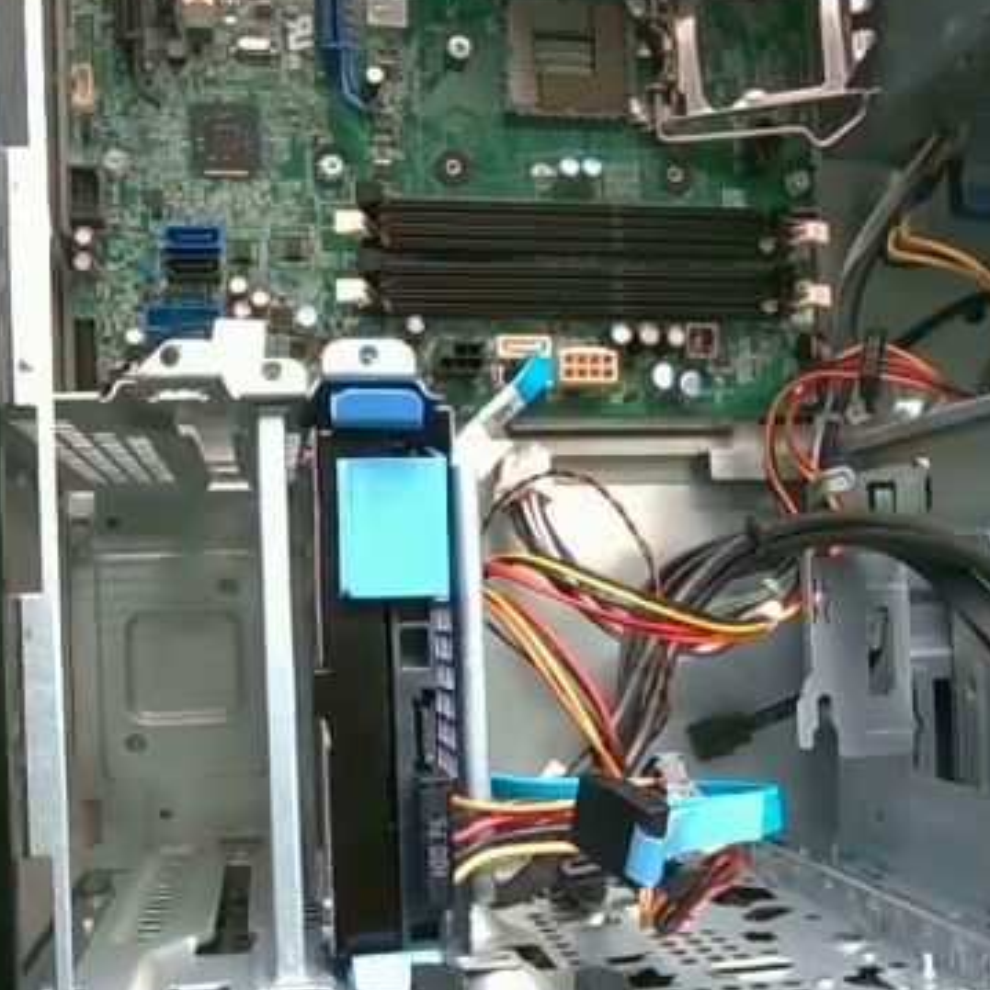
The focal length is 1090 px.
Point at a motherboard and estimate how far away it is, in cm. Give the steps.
Position in the image: (346, 125)
Edge pixels: (67, 168), (812, 168)
Size in pixels = 812 - 67 = 745 px
True size ~ 23.8 cm
Distance = focal length * true size / size in pixels = 1090 * 23.8 / 745 = 34.8 cm
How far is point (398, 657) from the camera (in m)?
0.21
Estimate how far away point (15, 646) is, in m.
0.18
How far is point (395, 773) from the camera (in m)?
0.21
